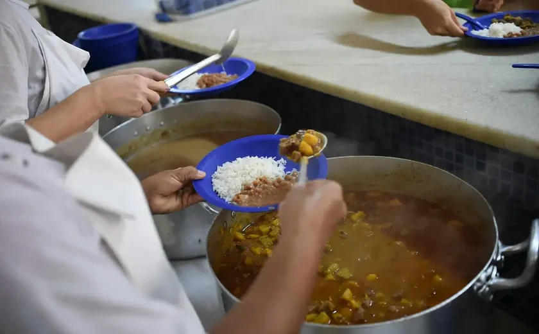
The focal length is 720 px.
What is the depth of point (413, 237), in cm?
121.3
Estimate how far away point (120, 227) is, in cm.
91.0
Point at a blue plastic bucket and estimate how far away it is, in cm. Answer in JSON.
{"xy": [109, 45], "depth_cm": 174.9}
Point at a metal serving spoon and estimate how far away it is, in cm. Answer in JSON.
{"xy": [205, 62], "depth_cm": 143.8}
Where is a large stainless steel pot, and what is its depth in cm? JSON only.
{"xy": [183, 124], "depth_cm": 156.0}
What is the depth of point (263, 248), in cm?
122.2
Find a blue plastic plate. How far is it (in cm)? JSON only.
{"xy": [251, 151], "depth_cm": 132.1}
